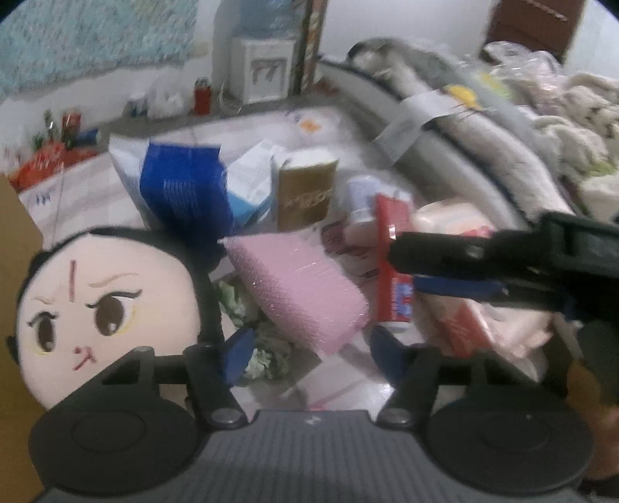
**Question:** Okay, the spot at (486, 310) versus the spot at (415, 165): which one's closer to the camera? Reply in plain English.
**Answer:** Closer: the spot at (486, 310)

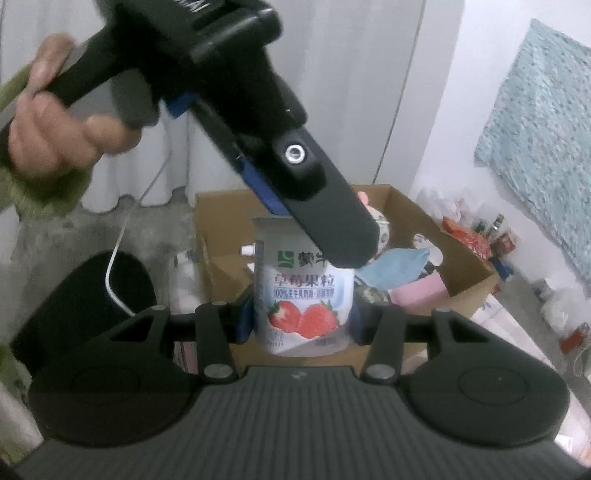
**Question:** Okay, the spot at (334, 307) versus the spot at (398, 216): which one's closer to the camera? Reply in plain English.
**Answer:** Closer: the spot at (334, 307)

